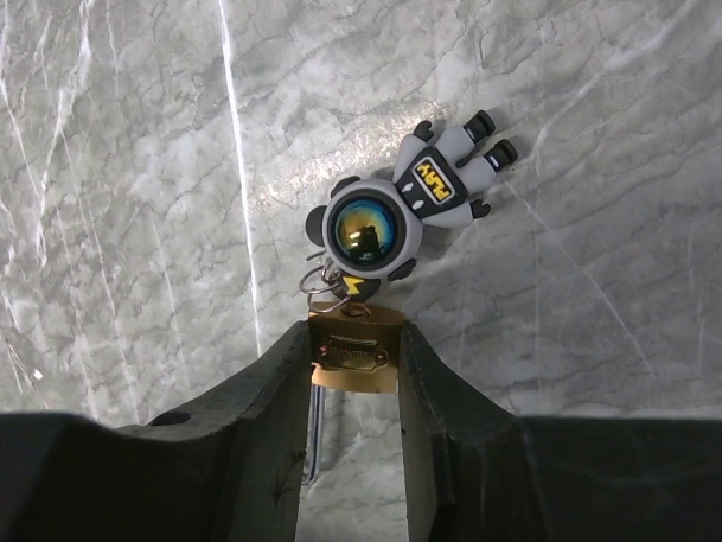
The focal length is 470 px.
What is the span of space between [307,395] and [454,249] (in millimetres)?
58

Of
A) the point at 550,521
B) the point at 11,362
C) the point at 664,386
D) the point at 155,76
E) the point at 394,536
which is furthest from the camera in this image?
the point at 11,362

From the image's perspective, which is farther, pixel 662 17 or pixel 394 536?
pixel 394 536

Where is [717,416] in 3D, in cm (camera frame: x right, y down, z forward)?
(9.7, 4.0, 12.2)

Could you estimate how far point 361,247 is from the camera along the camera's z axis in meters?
0.123

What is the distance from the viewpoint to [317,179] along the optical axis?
0.146 metres

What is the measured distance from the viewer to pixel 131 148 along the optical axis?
17.0cm

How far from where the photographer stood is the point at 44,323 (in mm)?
224

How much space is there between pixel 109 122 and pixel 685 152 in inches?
7.12

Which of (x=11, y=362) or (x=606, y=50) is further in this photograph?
(x=11, y=362)

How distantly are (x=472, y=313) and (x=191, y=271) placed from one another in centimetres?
10.5

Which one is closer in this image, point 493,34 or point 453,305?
point 493,34

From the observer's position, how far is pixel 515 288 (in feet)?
0.435

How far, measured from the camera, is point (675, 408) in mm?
126

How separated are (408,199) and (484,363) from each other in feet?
0.196

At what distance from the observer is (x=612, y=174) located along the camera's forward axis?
11.4 cm

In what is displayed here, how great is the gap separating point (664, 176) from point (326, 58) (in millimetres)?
94

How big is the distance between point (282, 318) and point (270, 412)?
0.086 m

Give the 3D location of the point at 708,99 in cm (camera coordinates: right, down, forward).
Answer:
(7.9, -3.9, 10.2)

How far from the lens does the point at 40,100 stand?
0.179 meters

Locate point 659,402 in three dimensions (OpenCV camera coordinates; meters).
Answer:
(0.084, 0.037, 0.127)

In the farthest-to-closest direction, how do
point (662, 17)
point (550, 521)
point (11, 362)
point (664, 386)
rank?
point (11, 362), point (664, 386), point (662, 17), point (550, 521)

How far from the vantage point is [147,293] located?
0.625 feet
